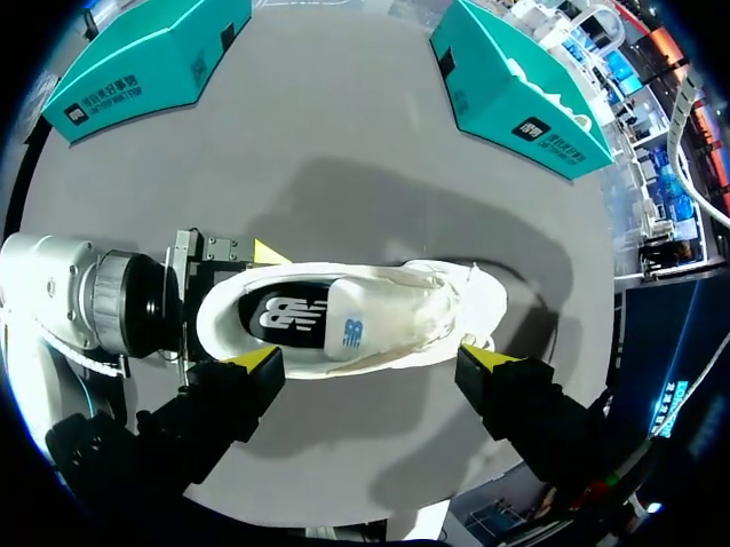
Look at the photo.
> Which of these two is further from the camera: the surface at x=413, y=219, the dark insole located at x=279, y=314?
The surface at x=413, y=219
> the surface at x=280, y=459 vs the surface at x=496, y=229, which is further away
The surface at x=496, y=229
> Hey, which is nearer the camera, the surface at x=466, y=207 or the surface at x=288, y=167?
The surface at x=288, y=167
